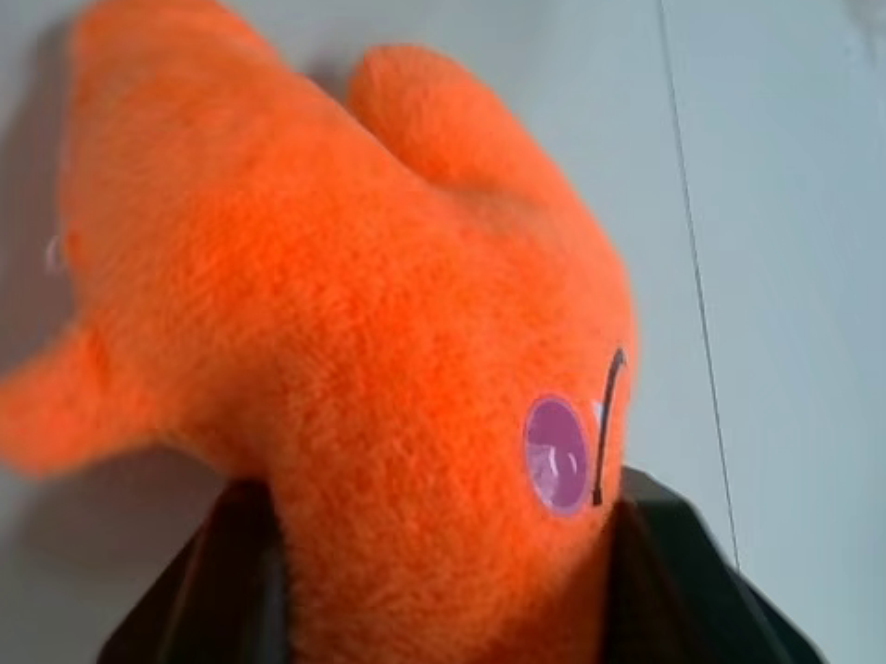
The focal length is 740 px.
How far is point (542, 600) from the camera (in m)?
0.070
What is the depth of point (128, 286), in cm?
7.7
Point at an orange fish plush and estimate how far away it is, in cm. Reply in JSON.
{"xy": [358, 418], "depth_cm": 7.0}
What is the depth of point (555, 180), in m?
0.116
